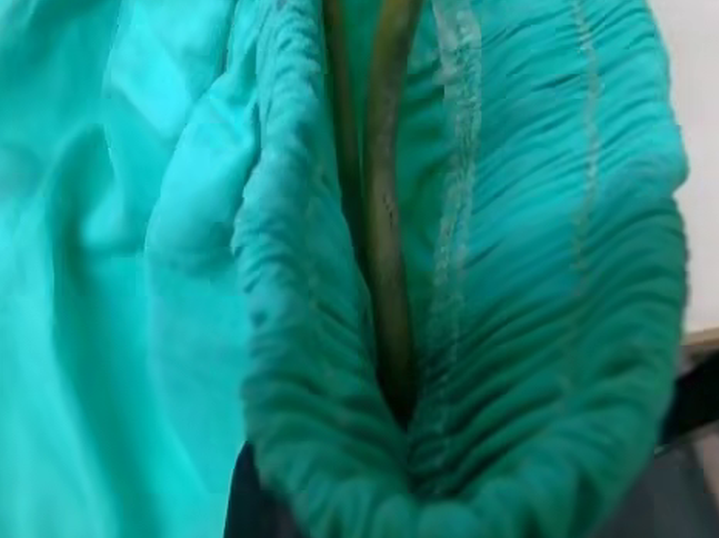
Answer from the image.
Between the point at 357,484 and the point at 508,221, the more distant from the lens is the point at 508,221.
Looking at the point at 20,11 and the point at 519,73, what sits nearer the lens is the point at 519,73.
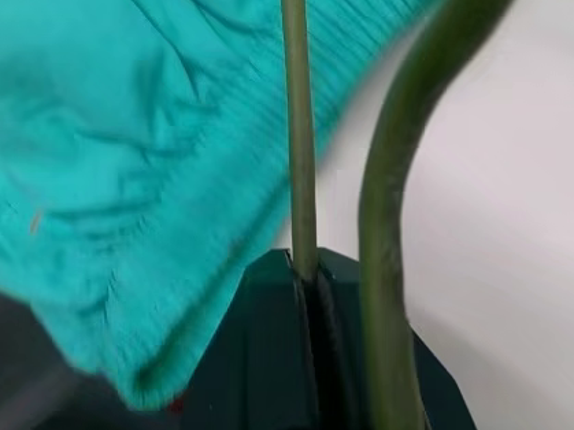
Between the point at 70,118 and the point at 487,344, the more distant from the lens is the point at 487,344.
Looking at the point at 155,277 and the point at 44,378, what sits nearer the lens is the point at 155,277.
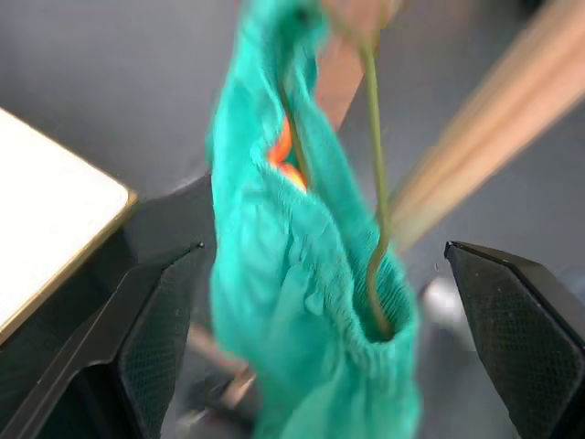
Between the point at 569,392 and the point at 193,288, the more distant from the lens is the point at 193,288.
